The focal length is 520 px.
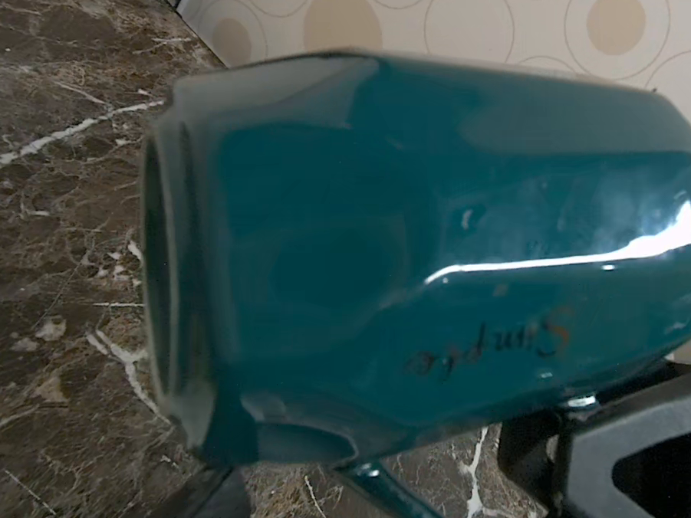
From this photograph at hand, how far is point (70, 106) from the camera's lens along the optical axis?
47.3 cm

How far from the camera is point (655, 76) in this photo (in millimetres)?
442

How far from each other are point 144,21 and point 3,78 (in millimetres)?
174

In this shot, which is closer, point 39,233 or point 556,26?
point 39,233

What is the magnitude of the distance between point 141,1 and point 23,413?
0.435 m

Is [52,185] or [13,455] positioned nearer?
[13,455]

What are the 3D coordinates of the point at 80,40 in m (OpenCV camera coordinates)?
(-0.222, -0.185, 0.524)

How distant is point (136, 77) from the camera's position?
533mm

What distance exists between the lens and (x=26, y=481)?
316mm

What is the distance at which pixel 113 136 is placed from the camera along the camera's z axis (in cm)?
47.6

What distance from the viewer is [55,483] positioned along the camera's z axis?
0.321 m

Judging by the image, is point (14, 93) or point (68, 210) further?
point (14, 93)

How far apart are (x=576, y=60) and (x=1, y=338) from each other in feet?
1.601

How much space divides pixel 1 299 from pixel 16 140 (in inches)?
4.86

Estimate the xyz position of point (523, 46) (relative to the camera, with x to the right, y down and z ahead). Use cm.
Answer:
(18.6, -21.1, 50.2)

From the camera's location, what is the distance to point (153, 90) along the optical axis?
0.533 meters

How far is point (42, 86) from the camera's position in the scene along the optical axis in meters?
0.471
